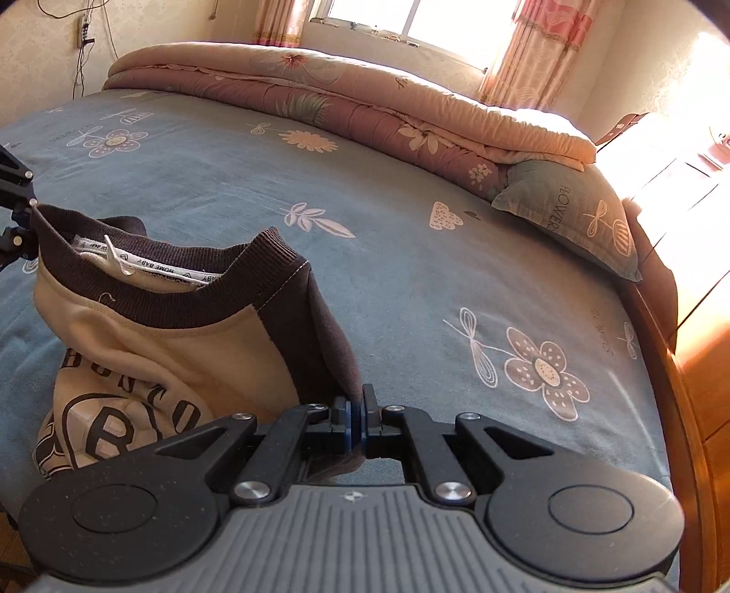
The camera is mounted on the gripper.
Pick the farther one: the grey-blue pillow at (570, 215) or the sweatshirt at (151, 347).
The grey-blue pillow.
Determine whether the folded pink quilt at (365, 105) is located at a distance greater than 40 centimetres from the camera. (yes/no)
Yes.
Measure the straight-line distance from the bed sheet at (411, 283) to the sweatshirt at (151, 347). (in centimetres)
37.0 centimetres.
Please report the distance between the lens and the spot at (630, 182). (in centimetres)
79.2 centimetres.
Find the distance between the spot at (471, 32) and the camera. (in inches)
65.3 inches.
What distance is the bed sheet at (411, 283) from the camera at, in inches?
17.9 inches.
